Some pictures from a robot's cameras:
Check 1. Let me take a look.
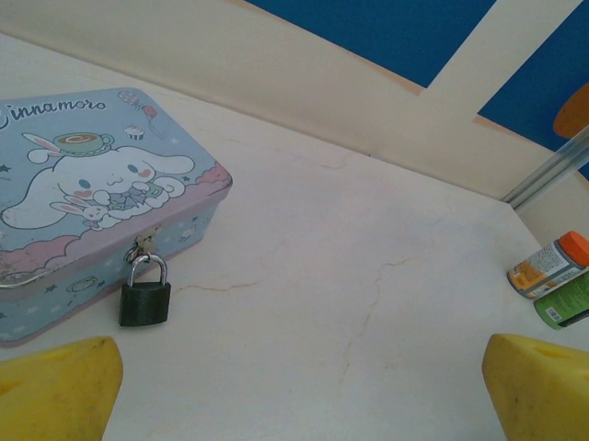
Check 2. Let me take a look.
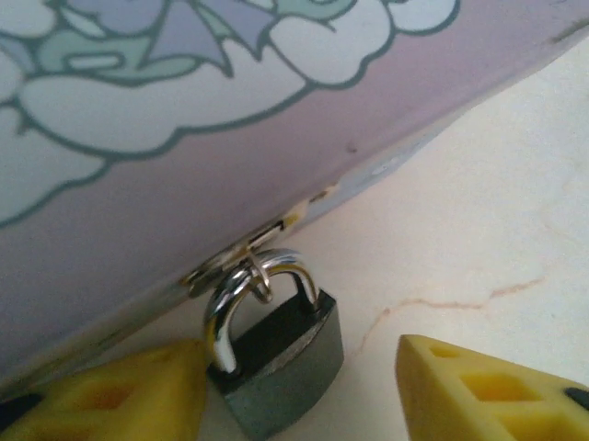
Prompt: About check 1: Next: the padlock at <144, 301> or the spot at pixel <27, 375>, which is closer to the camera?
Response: The spot at pixel <27, 375>

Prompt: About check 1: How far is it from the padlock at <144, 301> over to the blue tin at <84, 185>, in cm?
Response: 8.6 centimetres

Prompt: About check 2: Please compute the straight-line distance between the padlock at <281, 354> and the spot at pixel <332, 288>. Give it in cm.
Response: 3.5 centimetres

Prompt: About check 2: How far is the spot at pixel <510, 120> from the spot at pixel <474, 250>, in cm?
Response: 7.0 centimetres

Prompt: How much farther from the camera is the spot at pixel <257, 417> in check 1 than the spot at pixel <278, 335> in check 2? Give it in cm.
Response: 16.8 centimetres

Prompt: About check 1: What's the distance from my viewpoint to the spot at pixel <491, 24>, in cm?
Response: 51.6 centimetres

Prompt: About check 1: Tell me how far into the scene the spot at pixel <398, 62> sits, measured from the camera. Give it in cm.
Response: 54.0 centimetres

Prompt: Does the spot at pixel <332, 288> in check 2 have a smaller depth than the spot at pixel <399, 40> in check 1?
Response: Yes

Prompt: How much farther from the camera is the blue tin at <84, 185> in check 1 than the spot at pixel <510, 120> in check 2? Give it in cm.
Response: 6.2 centimetres

